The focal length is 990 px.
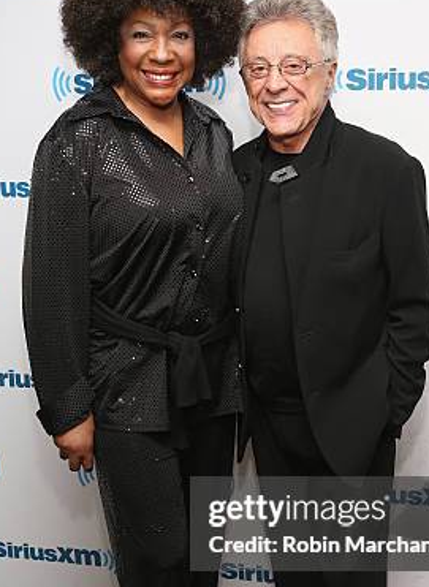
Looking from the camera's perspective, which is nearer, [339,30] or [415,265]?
[415,265]

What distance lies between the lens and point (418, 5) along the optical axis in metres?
2.19

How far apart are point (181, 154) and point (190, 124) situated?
95 mm

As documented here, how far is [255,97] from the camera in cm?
189

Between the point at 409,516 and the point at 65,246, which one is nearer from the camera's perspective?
the point at 65,246

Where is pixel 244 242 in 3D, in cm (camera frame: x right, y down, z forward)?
(6, -10, 194)

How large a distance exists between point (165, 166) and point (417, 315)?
0.56 m

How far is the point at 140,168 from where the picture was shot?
190 cm

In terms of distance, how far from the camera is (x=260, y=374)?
78.0 inches

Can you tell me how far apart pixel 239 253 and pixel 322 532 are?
0.63 m

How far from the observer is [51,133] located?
75.0 inches

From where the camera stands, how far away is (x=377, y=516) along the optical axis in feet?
6.66

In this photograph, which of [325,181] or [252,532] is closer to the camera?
[325,181]

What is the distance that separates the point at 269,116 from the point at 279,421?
610mm

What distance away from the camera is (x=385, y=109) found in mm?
2256

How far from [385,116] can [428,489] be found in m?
0.93

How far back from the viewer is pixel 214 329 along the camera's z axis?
2.02 meters

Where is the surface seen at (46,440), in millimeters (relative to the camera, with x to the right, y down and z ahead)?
(-456, 400, 2673)

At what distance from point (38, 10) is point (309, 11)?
0.81 m

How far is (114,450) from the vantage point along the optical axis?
6.50 ft

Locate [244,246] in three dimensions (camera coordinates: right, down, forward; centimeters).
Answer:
(6, -9, 194)
